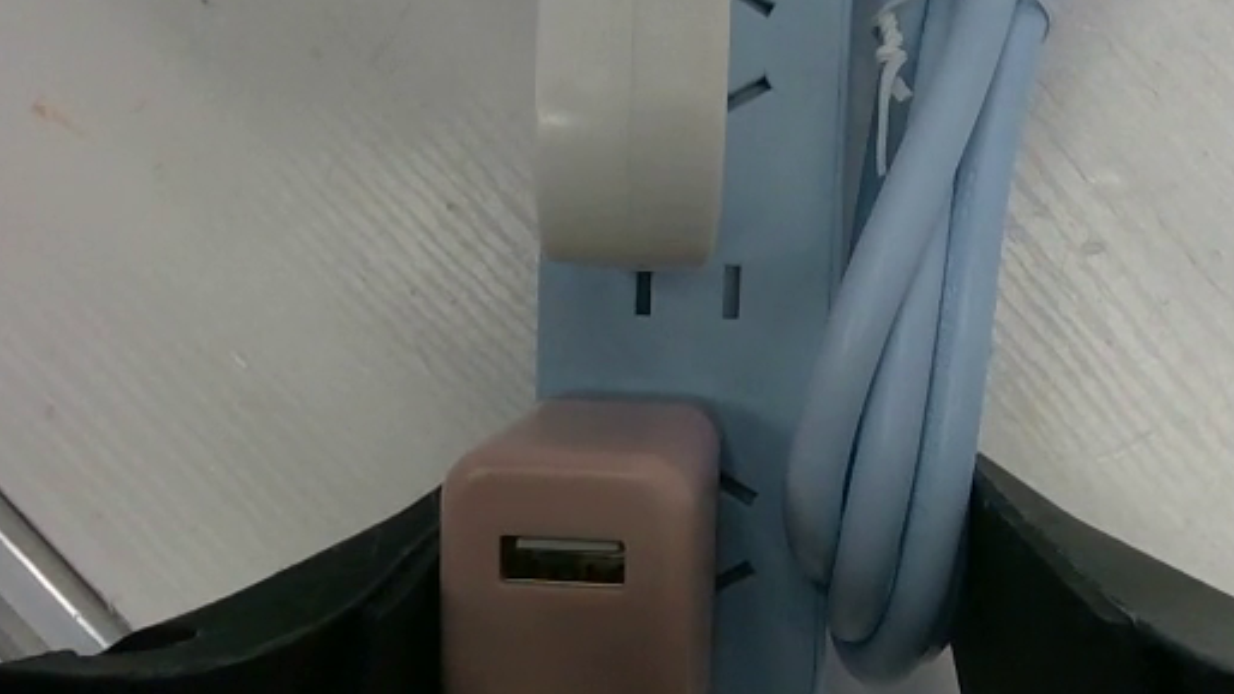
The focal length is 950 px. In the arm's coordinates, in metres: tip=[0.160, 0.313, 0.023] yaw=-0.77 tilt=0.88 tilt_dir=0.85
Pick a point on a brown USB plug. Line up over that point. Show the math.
Brown USB plug: pixel (579, 517)
Spot straight below the gripper: (737, 467)
Gap right in the picture ≈ -0.011 m
Gap up in the picture ≈ 0.002 m
Picture right, in the arm's axes = (cos(yaw), sin(yaw)) = (cos(-0.77), sin(-0.77)) = (0.718, -0.696)
Picture up, in the arm's axes = (-sin(yaw), cos(yaw)) = (0.696, 0.718)
Move = gap right * picture right + gap up * picture up = -0.011 * (0.718, -0.696) + 0.002 * (0.696, 0.718) = (-0.007, 0.009) m
Goal = tip + move = (0.160, 0.313) + (-0.007, 0.009) = (0.153, 0.322) m
Length of the move = sqrt((-0.007)^2 + 0.009^2) = 0.011 m
Lined up before moving (within 0.02 m)? 0.011 < 0.02, so yes
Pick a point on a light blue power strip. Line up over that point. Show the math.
Light blue power strip: pixel (723, 337)
Spot straight below the gripper: (737, 467)
Gap right in the picture ≈ -0.001 m
Gap up in the picture ≈ 0.020 m
Picture right, in the arm's axes = (cos(yaw), sin(yaw)) = (cos(-0.77), sin(-0.77)) = (0.718, -0.696)
Picture up, in the arm's axes = (-sin(yaw), cos(yaw)) = (0.696, 0.718)
Move = gap right * picture right + gap up * picture up = -0.001 * (0.718, -0.696) + 0.020 * (0.696, 0.718) = (0.013, 0.015) m
Goal = tip + move = (0.160, 0.313) + (0.013, 0.015) = (0.173, 0.328) m
Length of the move = sqrt(0.013^2 + 0.015^2) = 0.01985 m
Lined up before moving (within 0.02 m)? 0.01985 < 0.02, so yes
